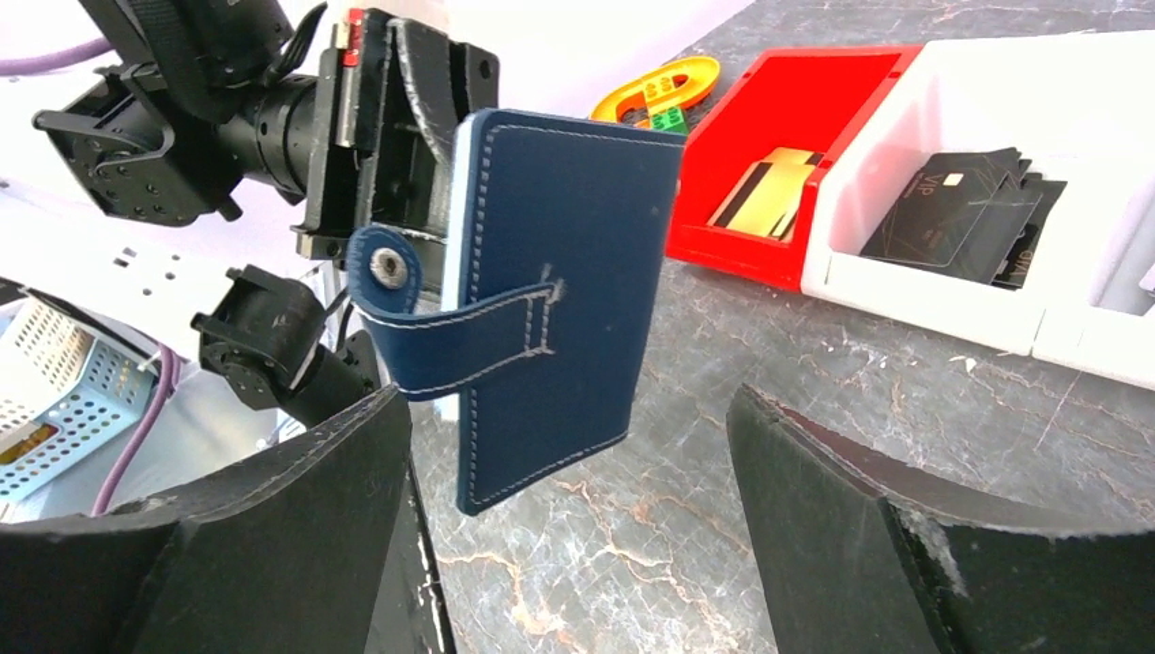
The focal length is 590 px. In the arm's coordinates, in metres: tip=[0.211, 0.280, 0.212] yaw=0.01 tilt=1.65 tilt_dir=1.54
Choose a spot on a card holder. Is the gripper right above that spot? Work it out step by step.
Card holder: pixel (527, 348)
Where the gripper would land: (748, 632)
Gap right in the image ≈ -0.007 m
Gap up in the image ≈ 0.011 m
Image right, in the arm's axes = (cos(yaw), sin(yaw)) = (cos(0.01), sin(0.01)) = (1.000, 0.010)
Image up, in the arm's axes = (-sin(yaw), cos(yaw)) = (-0.010, 1.000)
Move = gap right · image right + gap up · image up = -0.007 · (1.000, 0.010) + 0.011 · (-0.010, 1.000) = (-0.007, 0.011) m
Target = tip + move = (0.211, 0.280) + (-0.007, 0.011) = (0.204, 0.291) m
Length of the move = √((-0.007)² + 0.011²) = 0.013 m
Lined up (within 0.02 m)? 0.013 < 0.02, so yes
